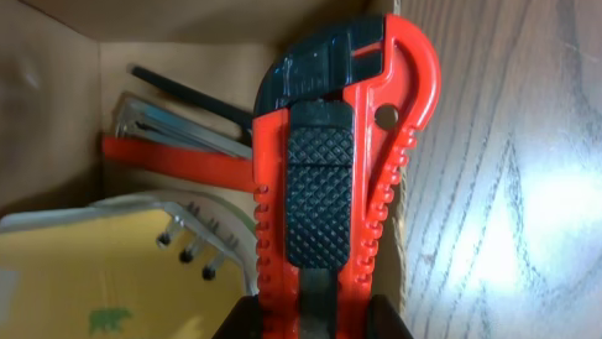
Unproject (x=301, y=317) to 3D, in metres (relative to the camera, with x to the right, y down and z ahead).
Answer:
(0.000, 0.032, 0.085)

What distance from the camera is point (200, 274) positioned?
0.120m

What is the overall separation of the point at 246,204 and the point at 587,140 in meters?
0.183

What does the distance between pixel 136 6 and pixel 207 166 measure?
0.237ft

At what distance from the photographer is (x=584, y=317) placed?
0.213 m

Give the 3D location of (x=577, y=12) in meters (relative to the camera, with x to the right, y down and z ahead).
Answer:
(0.145, -0.082, 0.208)

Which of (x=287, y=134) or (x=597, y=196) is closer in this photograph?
(x=287, y=134)

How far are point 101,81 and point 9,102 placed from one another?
6.5cm

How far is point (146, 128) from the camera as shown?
0.193 metres

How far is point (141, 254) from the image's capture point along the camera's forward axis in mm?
119

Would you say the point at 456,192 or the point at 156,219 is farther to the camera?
the point at 456,192

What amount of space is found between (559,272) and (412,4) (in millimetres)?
164

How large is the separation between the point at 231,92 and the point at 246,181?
50mm

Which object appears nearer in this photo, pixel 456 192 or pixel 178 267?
pixel 178 267

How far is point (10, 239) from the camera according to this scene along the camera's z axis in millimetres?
117

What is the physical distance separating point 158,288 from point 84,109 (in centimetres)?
11.7

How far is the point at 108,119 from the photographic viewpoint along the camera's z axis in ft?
0.685

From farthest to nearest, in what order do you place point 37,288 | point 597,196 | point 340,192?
point 597,196, point 37,288, point 340,192

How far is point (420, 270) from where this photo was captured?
0.699ft

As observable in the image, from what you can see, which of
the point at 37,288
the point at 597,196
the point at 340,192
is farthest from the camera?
the point at 597,196

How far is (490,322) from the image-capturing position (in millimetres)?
214

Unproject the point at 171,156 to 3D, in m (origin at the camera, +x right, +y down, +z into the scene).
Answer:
(-0.061, -0.006, 0.189)

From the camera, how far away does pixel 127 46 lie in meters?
0.205
